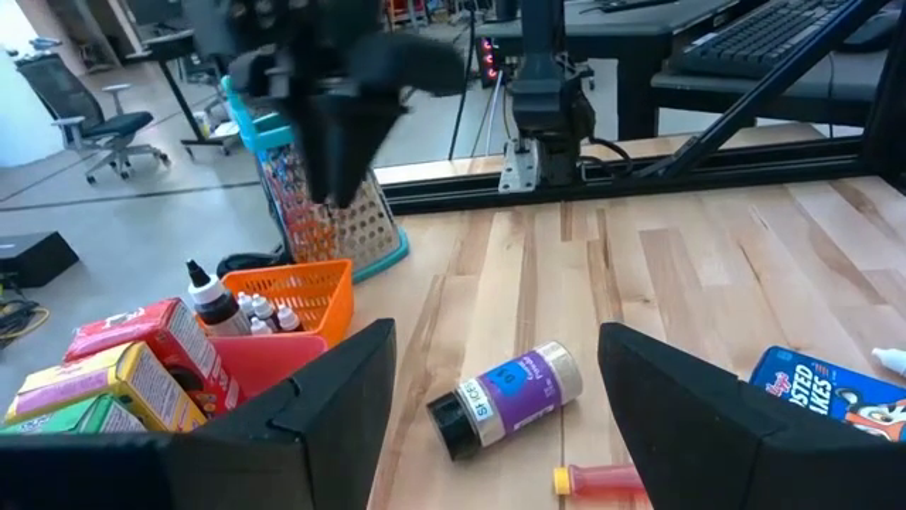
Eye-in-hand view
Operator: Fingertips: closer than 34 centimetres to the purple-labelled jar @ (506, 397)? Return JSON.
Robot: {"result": true}
